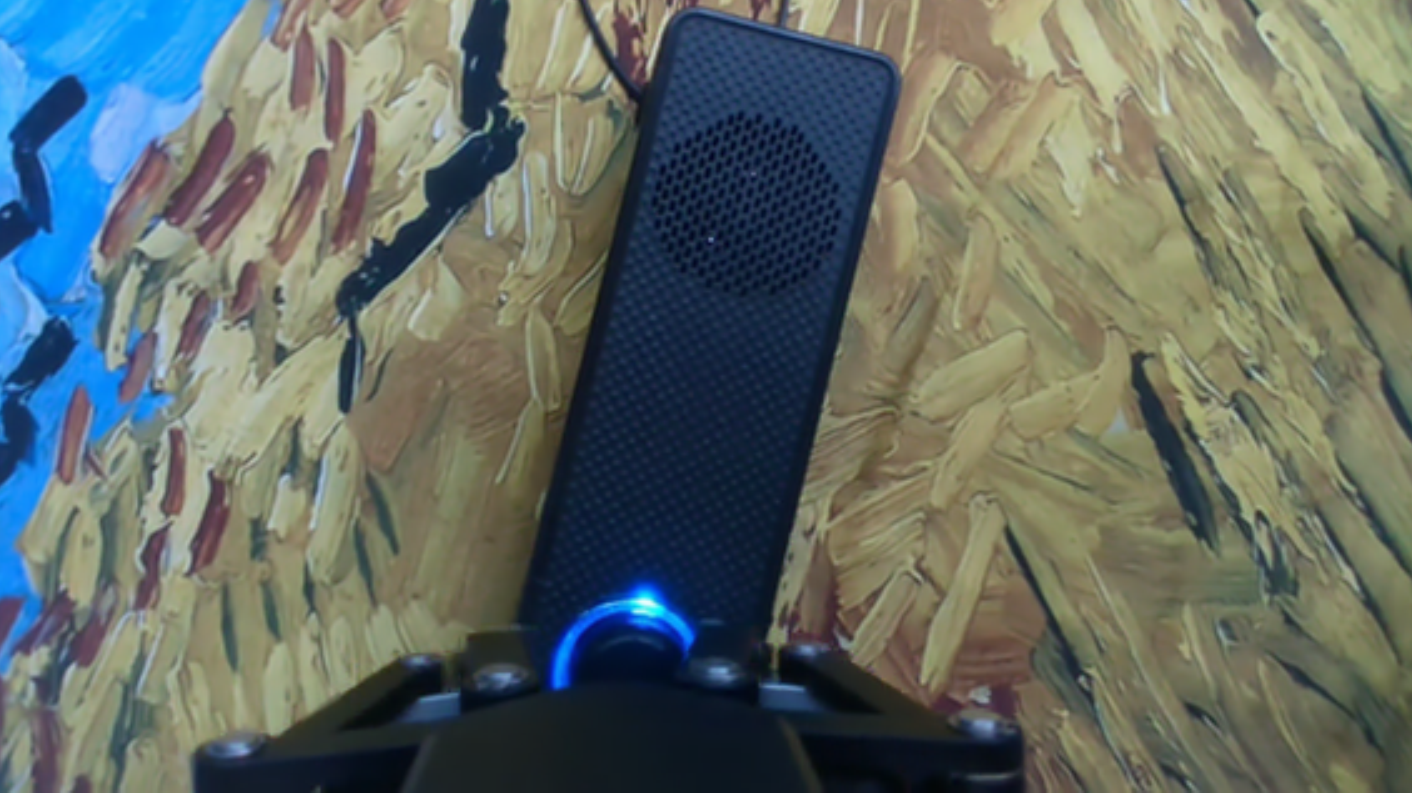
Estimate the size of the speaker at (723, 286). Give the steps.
Real span ~ 13.8 cm
Endpoints: (647, 601), (786, 32)
Span in pixels = sqrt((786 - 647)**2 + (601 - 32)**2) = 586 px
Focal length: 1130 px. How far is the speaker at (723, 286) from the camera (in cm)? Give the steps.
Depth = focal length * real span / span in pixels = 1130 * 13.8 / 586 = 26.6 cm
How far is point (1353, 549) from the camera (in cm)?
34.1
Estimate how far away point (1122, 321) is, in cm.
33.4
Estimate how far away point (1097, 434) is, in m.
0.33
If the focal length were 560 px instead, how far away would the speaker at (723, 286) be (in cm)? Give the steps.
Depth = focal length * real span / span in pixels = 560 * 13.8 / 586 = 13.2 cm
